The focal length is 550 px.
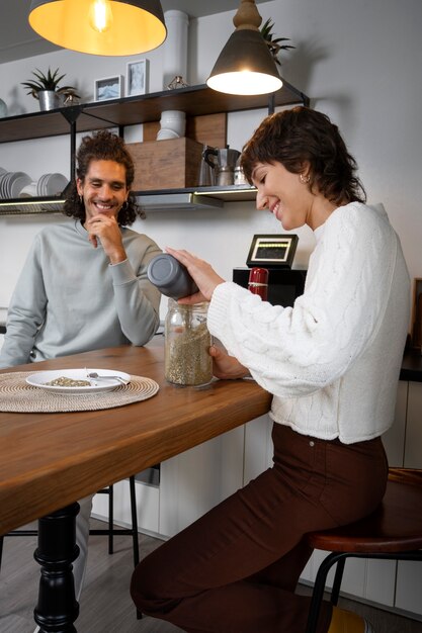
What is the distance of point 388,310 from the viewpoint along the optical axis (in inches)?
42.1

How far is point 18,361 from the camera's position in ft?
6.00

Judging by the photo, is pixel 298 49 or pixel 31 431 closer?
pixel 31 431

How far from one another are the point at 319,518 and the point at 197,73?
108 inches

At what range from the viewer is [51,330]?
6.14ft

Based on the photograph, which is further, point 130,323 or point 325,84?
point 325,84

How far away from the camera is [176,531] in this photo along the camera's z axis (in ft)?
7.34

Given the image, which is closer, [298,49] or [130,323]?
[130,323]

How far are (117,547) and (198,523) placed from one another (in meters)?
1.30

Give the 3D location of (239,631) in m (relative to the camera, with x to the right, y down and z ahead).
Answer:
(0.06, 0.62, 1.08)

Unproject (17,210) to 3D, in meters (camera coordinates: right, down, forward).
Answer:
(-1.26, -0.69, 3.61)

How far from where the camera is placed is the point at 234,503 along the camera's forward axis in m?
1.16

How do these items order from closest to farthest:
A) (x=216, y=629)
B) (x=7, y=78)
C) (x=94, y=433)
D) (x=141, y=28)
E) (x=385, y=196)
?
(x=94, y=433), (x=216, y=629), (x=141, y=28), (x=385, y=196), (x=7, y=78)

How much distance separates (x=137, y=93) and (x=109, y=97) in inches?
8.2

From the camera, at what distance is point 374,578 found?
1882 millimetres

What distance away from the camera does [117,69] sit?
3.41 meters

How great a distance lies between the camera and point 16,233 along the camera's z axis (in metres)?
3.88

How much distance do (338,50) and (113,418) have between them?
98.4 inches

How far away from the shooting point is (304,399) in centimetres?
113

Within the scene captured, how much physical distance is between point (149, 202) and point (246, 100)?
0.72 meters

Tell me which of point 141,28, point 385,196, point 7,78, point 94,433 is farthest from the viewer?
point 7,78

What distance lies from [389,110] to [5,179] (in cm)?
235

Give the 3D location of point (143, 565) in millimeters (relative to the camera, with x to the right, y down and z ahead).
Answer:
(-137, 505, 1117)
